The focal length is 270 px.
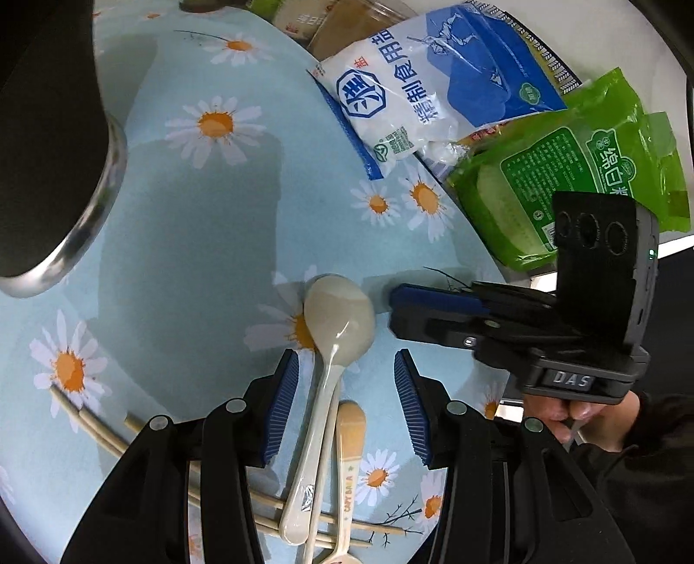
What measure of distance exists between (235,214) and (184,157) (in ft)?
0.155

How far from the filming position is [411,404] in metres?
0.090

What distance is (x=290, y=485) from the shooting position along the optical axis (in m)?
0.113

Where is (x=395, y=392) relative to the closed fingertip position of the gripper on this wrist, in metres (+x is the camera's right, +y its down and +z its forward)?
(0.029, 0.028, 0.025)

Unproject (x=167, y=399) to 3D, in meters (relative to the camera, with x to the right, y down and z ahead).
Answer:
(-0.082, 0.049, 0.094)

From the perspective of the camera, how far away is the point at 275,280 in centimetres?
13.0

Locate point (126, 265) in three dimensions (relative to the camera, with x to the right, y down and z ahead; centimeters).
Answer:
(-10.4, -1.1, 9.3)

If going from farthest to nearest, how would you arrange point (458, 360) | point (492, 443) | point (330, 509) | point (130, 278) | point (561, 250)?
point (458, 360) → point (561, 250) → point (330, 509) → point (130, 278) → point (492, 443)

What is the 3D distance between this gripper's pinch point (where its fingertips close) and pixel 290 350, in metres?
0.031

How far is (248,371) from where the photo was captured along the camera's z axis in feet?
0.381

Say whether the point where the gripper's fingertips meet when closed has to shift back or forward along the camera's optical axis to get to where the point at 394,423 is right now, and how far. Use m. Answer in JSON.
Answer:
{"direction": "forward", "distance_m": 0.021}

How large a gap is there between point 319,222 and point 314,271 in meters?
0.029

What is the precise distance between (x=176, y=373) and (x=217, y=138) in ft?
0.418

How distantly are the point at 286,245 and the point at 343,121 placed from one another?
0.108 metres

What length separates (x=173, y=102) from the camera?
0.108 metres

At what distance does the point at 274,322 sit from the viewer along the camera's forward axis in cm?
12.7

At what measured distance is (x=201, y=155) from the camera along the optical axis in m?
0.117

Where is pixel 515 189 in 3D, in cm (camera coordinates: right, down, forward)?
(14.1, -8.5, 18.4)

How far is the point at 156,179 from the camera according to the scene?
103mm

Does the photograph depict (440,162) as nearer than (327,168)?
No

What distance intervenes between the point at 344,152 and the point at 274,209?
0.227 feet

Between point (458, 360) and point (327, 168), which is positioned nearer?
point (327, 168)

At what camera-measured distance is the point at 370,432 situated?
142mm

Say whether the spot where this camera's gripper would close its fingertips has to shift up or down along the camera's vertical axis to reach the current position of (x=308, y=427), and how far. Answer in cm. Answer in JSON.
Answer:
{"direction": "down", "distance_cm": 3.6}

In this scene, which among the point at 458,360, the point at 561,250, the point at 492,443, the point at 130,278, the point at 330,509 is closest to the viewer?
the point at 492,443

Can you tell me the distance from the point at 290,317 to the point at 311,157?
3.89 inches
